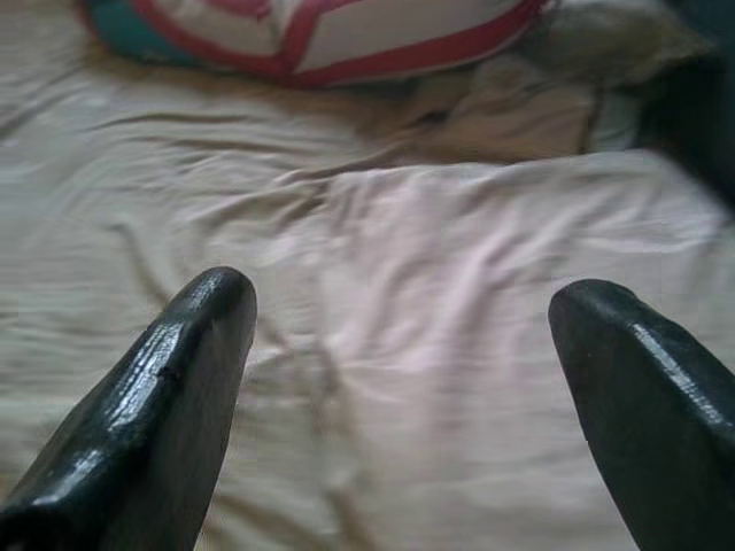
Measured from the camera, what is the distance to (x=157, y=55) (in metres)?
0.85

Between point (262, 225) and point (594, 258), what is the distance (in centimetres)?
37.4

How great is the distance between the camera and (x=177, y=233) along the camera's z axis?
54.6 cm

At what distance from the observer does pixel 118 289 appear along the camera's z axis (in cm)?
47.9

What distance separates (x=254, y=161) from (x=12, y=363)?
1.265 ft

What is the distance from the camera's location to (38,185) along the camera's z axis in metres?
0.60

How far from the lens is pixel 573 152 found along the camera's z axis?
691mm

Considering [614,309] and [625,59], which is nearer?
[614,309]

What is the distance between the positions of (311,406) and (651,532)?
0.34 metres

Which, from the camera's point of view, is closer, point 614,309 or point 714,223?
point 614,309

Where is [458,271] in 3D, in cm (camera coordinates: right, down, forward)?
(7.3, -0.3, 38.4)

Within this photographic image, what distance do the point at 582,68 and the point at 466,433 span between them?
65.7 centimetres

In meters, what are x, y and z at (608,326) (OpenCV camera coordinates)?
(0.042, 0.009, 0.081)

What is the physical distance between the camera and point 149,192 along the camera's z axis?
1.969ft

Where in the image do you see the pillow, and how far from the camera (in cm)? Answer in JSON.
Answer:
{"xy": [391, 32], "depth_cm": 65.9}

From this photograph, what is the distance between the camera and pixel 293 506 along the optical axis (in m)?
0.33

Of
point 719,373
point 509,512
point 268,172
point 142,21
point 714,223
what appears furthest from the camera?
point 142,21

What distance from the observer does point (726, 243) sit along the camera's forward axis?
15.46 inches
